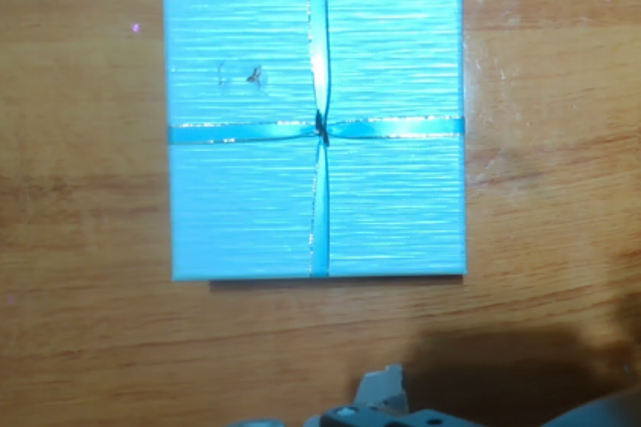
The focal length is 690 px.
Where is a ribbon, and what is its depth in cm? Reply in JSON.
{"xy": [394, 127], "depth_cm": 34.9}
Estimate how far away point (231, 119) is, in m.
0.350
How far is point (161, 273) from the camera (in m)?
0.429
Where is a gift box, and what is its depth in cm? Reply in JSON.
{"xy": [316, 80], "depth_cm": 34.8}
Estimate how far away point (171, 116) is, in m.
0.349
